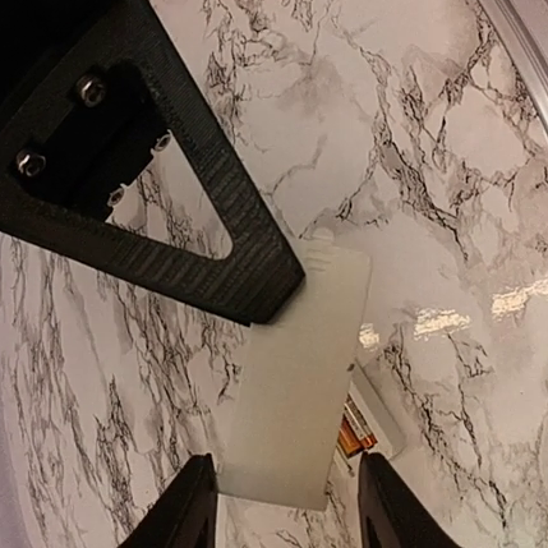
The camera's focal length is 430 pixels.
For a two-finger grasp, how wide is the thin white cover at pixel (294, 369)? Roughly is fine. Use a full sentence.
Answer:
From the image, the width of the thin white cover at pixel (294, 369) is estimated at 2 cm.
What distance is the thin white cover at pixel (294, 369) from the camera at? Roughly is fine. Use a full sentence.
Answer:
The distance between the lens and the thin white cover at pixel (294, 369) is 9 cm.
